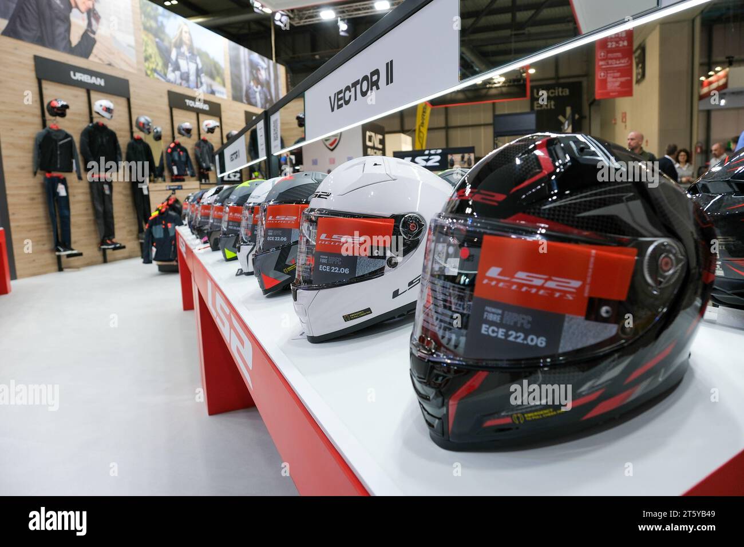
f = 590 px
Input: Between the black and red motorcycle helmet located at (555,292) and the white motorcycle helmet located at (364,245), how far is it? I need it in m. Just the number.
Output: 0.403
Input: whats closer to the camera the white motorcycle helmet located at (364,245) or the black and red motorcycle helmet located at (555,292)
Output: black and red motorcycle helmet
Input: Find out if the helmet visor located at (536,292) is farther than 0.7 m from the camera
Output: no
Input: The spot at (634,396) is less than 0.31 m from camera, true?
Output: no
